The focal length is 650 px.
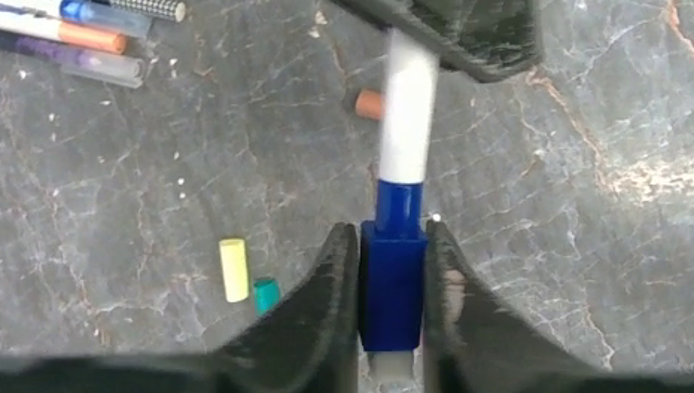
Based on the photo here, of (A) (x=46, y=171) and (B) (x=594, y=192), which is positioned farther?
(A) (x=46, y=171)

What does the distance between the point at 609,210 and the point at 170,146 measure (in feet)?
0.721

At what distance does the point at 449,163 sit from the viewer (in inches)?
12.06

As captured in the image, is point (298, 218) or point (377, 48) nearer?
point (377, 48)

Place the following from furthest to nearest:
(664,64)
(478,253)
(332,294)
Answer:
1. (478,253)
2. (664,64)
3. (332,294)

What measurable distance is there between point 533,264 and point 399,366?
199mm

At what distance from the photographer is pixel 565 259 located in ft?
0.999

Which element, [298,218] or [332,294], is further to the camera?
[298,218]

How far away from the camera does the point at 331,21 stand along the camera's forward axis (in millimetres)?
303

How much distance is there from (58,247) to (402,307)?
0.958ft

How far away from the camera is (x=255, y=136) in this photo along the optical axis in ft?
1.066

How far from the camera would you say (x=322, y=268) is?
11.5 centimetres

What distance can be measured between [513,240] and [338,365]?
9.72 inches

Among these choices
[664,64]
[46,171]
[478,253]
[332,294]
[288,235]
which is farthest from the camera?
[46,171]

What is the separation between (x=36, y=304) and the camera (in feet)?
1.231

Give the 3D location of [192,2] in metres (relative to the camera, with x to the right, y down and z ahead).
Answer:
(-0.075, -0.095, 0.317)

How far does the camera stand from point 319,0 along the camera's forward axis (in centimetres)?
30.3

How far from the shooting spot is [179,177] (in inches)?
13.35

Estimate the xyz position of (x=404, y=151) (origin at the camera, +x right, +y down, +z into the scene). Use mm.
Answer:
(11, -9, 120)

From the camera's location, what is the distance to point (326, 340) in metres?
0.085

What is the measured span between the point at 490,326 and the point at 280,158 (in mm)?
246

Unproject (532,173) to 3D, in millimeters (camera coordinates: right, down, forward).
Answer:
(88, -11, 299)

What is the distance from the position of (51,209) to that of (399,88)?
29.7 cm
